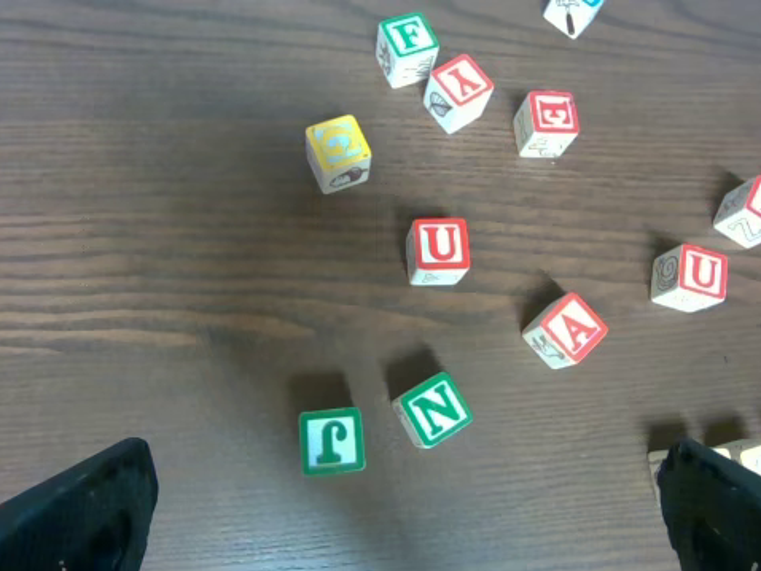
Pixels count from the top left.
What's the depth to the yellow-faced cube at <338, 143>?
29.6 centimetres
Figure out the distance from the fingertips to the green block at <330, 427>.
16.5 centimetres
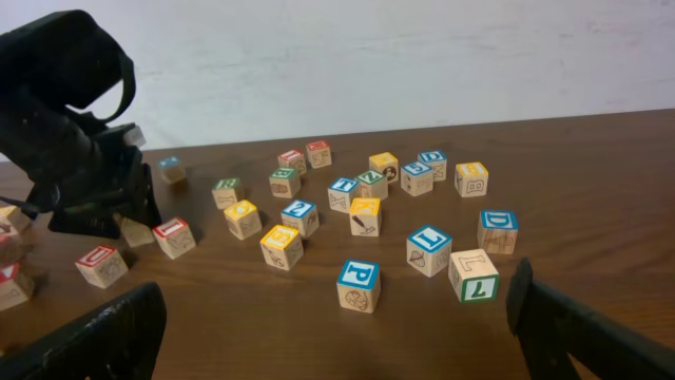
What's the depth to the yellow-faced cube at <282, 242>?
33.6 centimetres
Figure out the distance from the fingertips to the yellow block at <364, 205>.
27.7 centimetres
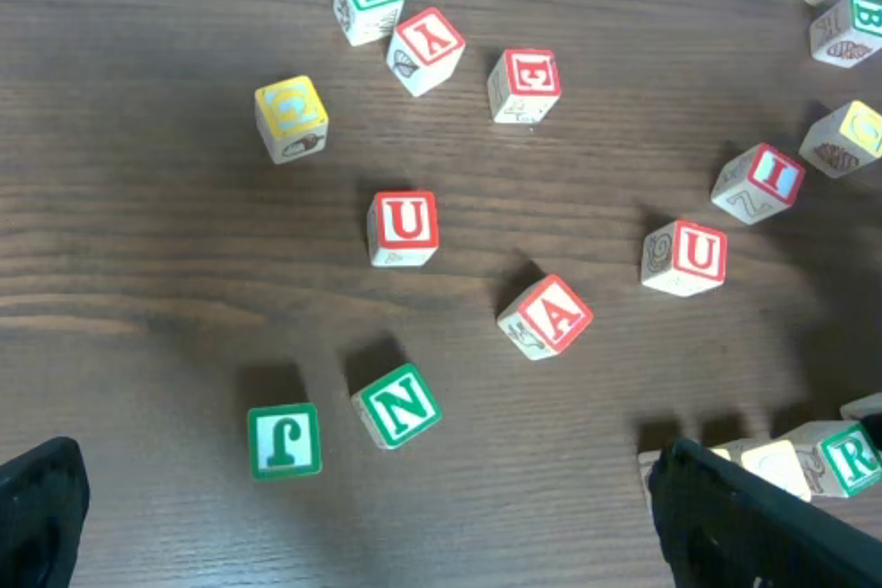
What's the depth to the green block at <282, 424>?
25.3 centimetres
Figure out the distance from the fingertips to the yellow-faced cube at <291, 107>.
23.5 centimetres
